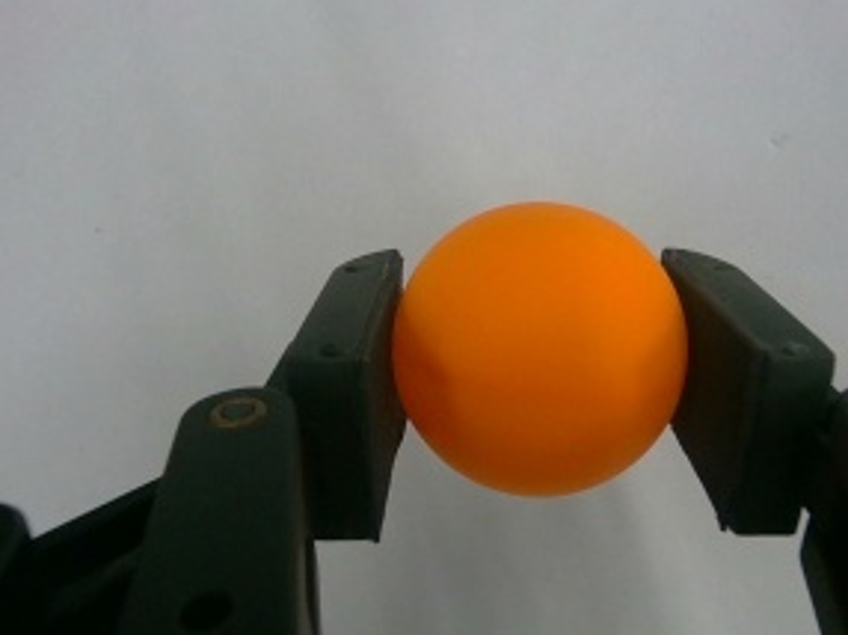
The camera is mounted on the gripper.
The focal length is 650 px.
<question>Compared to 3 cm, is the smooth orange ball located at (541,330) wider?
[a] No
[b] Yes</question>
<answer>[b]</answer>
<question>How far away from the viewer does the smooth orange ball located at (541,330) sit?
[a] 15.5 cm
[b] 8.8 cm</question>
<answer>[b]</answer>
